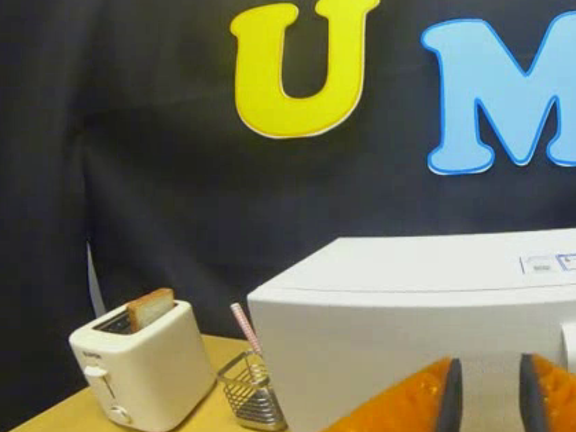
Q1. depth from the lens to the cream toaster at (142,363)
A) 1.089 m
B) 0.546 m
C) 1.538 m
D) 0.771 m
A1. B)

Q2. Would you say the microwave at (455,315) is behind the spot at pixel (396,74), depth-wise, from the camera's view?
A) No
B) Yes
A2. A)

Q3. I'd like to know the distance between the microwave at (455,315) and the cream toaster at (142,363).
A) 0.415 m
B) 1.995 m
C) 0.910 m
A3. A)

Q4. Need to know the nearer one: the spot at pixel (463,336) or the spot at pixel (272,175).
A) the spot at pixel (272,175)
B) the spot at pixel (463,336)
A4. B)

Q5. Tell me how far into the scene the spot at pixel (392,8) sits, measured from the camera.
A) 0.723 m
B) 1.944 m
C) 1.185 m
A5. A)

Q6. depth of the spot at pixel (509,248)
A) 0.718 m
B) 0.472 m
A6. B)

